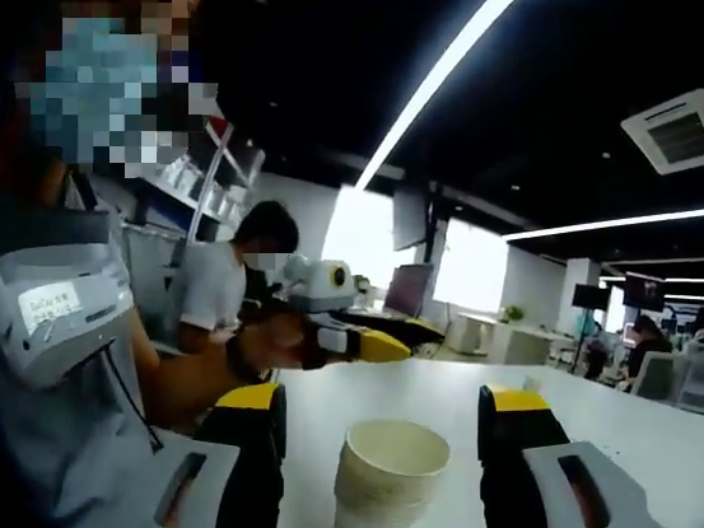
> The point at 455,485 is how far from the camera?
241 mm.
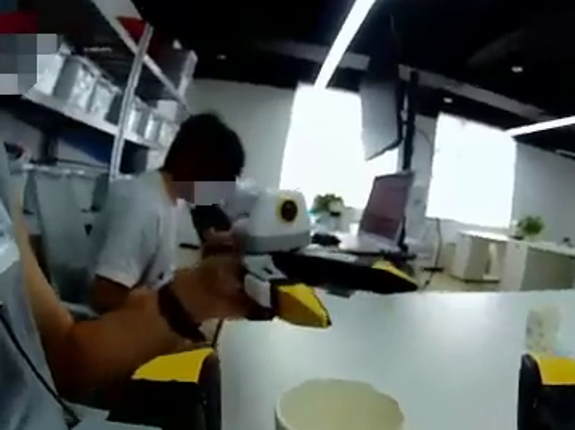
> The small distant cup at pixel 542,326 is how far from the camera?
452 mm.
